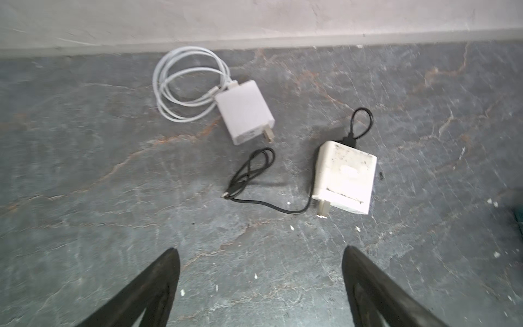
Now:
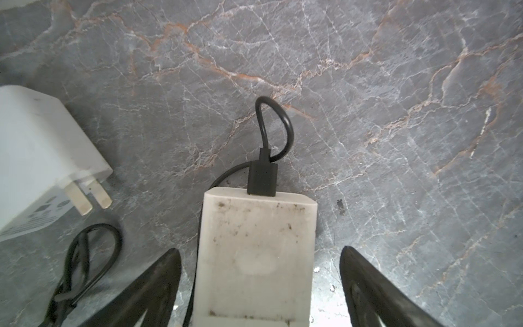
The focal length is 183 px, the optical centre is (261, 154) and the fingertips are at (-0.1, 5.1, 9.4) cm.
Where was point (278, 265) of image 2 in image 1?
[358, 176]
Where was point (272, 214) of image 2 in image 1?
[358, 155]
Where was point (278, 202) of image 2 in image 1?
[360, 151]
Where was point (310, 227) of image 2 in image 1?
[373, 165]
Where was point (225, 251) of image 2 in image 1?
[336, 164]
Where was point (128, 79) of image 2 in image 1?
[284, 90]
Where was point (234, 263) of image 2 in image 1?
[339, 170]
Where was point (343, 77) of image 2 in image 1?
[387, 113]
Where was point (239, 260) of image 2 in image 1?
[342, 170]
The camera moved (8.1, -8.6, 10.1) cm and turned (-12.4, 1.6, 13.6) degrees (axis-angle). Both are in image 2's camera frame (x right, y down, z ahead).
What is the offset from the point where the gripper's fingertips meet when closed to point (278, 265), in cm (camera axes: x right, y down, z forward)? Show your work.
Match in image 1: (358, 176)
Lens distortion: small
With the camera's turn undone = (358, 176) rotated by (12.4, -1.6, -13.6) degrees = (350, 114)
Parallax in y = 114 - 265 = -151 px
Pixels from centre = 114 - 154 = -40 px
Depth = (focal length × move down - pixels from centre × move ahead) / parallax = (183 × (-8.6) - (-40) × 10.1) / (-151) = (-1573.8 - (-404)) / (-151) = -1169.8 / (-151) = 7.7 cm
Right of the camera ≈ 0.7 cm
Down from the camera ≈ 4.4 cm
Offset = (right, down, depth) - fingertips = (0.7, 4.4, 7.7) - (-0.1, 5.1, 9.4) = (0.8, -0.7, -1.7) cm
Would closing now pinch that exact spot? maybe
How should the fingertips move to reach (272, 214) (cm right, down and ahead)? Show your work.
Match in image 1: (358, 155)
Lens distortion: small
With the camera's turn undone = (358, 155) rotated by (12.4, -1.6, -13.6) degrees = (348, 92)
Parallax in y = 92 - 214 = -122 px
Pixels from centre = 92 - 154 = -62 px
Depth = (focal length × move down - pixels from centre × move ahead) / parallax = (183 × (-8.6) - (-62) × 10.1) / (-122) = (-1573.8 - (-626.2)) / (-122) = -947.6 / (-122) = 7.8 cm
Right of the camera = (x - centre x) × depth / focal length = (272 - 261) × 7.8 / 183 = 0.5 cm
Down from the camera = (y - centre y) × depth / focal length = (214 - 154) × 7.8 / 183 = 2.6 cm
Offset = (right, down, depth) - fingertips = (0.5, 2.6, 7.8) - (-0.1, 5.1, 9.4) = (0.6, -2.5, -1.6) cm
Would closing now pinch that exact spot? no
